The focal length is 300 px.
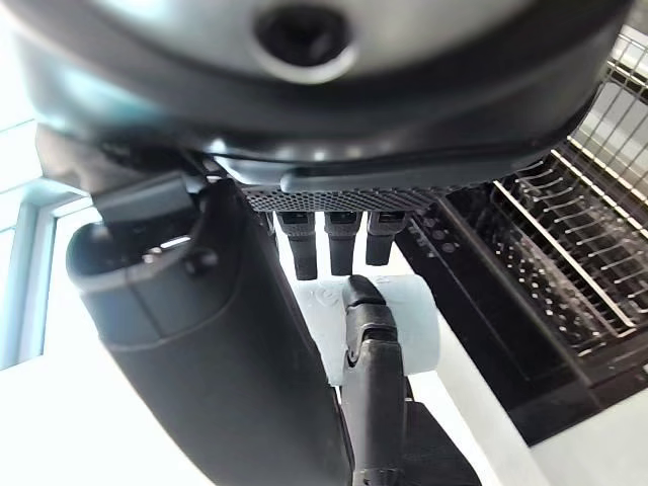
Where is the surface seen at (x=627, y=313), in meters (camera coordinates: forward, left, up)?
(0.388, -0.391, -0.076)

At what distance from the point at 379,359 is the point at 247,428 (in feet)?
0.247

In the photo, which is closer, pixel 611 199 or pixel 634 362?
pixel 634 362

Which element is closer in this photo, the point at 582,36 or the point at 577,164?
the point at 582,36

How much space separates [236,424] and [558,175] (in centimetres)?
61.2

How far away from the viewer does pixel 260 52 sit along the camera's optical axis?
42mm

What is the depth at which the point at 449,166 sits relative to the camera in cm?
5.9

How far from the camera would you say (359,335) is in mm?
137

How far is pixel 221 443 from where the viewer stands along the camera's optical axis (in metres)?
0.066

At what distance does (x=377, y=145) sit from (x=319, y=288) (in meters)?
0.130

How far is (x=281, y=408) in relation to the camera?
2.73 inches

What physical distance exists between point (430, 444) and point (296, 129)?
0.141m

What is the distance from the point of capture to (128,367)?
55 mm

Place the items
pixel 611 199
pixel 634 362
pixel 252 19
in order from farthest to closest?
pixel 611 199, pixel 634 362, pixel 252 19

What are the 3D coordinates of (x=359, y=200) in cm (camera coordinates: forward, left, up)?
(8.7, -1.1, 1.5)

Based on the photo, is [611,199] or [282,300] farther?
[611,199]

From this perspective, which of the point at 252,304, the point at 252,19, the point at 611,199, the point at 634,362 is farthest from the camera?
the point at 611,199

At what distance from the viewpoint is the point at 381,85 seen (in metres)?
0.047

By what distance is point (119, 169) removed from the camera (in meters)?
0.051

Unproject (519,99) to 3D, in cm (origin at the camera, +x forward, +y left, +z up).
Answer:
(4.8, -3.1, 2.4)

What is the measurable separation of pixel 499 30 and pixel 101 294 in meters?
0.071

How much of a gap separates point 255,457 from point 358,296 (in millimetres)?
92

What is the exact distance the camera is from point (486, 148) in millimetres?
55
